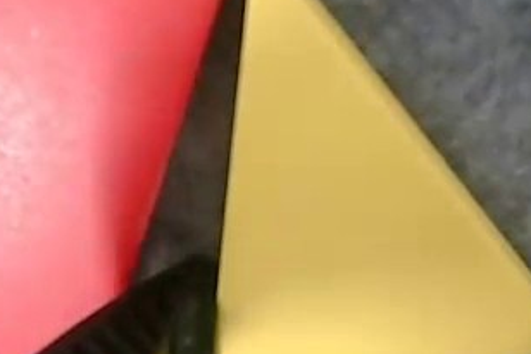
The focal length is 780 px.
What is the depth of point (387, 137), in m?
0.098
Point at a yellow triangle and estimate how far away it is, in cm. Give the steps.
Position in the image: (376, 299)
Opposite edges: (225, 230), (520, 260)
Apparent size = √((520 - 225)² + (260 - 230)²) = 297 px
Actual size ≈ 4.0 cm
Depth = focal length · actual size / apparent size = 780 · 4.0 / 297 = 10.5 cm
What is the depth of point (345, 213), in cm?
10.3
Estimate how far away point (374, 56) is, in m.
0.098
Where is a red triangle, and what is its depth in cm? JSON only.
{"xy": [0, 113], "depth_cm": 10.0}
